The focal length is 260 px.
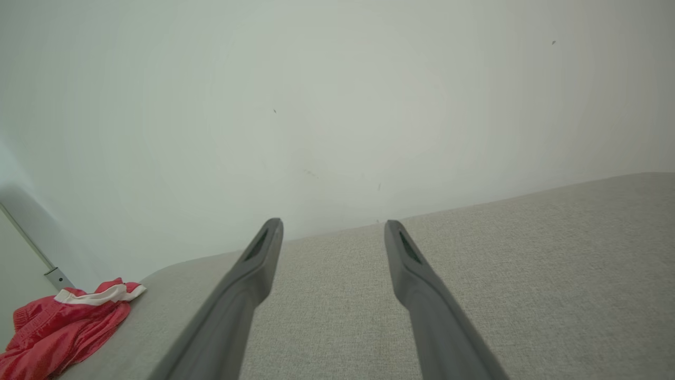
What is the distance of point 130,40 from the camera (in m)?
0.600

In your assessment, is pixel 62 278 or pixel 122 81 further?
pixel 62 278

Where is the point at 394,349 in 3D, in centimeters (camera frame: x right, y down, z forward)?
(5.1, 13.9, 22.4)

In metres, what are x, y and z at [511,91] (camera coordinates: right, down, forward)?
(0.344, -0.193, 0.497)

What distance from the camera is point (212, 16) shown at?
54.5cm

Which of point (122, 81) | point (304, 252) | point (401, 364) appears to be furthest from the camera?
point (122, 81)

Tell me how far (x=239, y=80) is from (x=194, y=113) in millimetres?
156

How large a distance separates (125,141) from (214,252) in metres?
0.414

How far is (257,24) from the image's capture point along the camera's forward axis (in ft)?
1.761

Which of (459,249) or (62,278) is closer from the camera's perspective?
(459,249)

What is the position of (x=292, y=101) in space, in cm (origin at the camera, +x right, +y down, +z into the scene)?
(-9.7, -20.1, 58.7)

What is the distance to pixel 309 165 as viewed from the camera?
0.643 meters

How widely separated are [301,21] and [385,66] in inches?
7.60

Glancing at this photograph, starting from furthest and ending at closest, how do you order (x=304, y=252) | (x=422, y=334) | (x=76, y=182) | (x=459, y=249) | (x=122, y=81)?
(x=76, y=182) → (x=122, y=81) → (x=304, y=252) → (x=459, y=249) → (x=422, y=334)

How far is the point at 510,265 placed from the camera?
0.269 m

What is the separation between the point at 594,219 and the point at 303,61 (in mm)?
548

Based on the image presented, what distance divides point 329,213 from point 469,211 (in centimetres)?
36.5

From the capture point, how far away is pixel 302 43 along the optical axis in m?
0.536

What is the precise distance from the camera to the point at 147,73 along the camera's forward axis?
627 millimetres

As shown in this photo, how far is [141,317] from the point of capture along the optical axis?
40.8cm

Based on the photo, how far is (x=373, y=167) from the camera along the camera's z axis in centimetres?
61.3

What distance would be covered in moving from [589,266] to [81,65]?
3.553 feet
